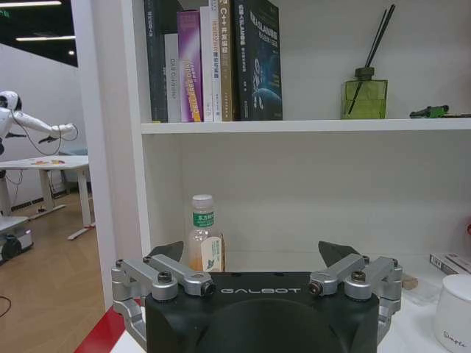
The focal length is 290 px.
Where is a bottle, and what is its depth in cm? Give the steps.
Location: (369, 106)
Edge pixels: (344, 92), (386, 94)
Size in the image = √((386 - 344)² + (94 - 92)²) = 42 px
Actual size ≈ 9.3 cm
Depth = focal length · actual size / size in the image = 290 · 9.3 / 42 = 64.2 cm
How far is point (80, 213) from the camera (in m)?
3.721
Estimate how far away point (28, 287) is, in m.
2.039
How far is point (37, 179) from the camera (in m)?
4.361
